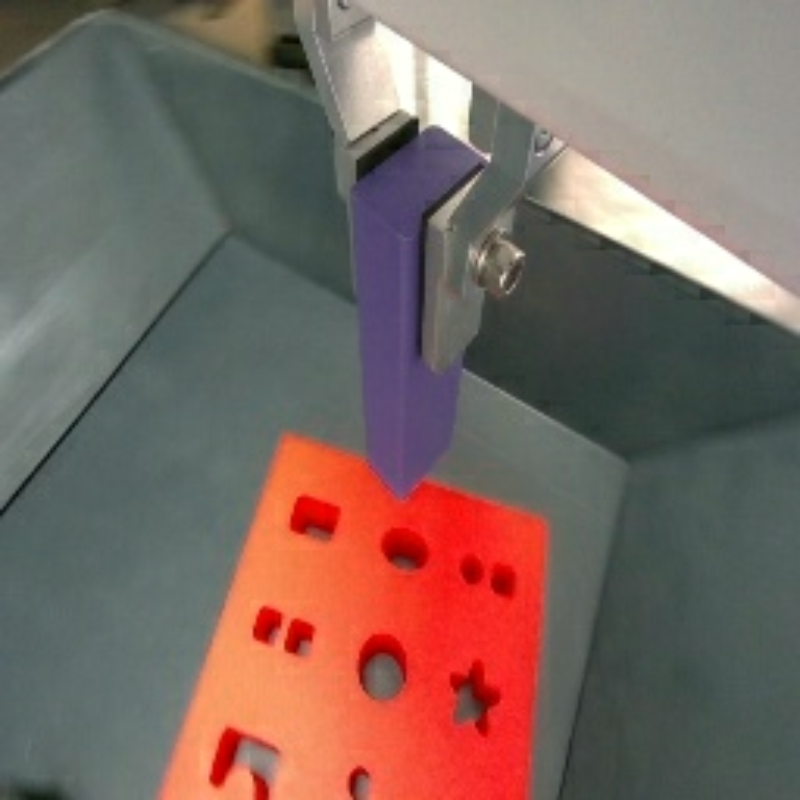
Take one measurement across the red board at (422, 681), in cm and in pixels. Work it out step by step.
Physical size ≈ 22.7 cm
Endpoints: (223, 615), (531, 718)
Size in pixels = √((531 − 223)² + (718 − 615)²) = 325 px
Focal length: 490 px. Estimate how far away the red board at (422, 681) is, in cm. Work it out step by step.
Distance = focal length × physical size ÷ size in pixels = 490 × 22.7 ÷ 325 = 34.2 cm
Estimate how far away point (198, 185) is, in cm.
56.7
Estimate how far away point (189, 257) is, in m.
0.559
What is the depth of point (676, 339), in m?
0.398
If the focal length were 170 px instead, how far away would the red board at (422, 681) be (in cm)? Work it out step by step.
Distance = focal length × physical size ÷ size in pixels = 170 × 22.7 ÷ 325 = 11.9 cm
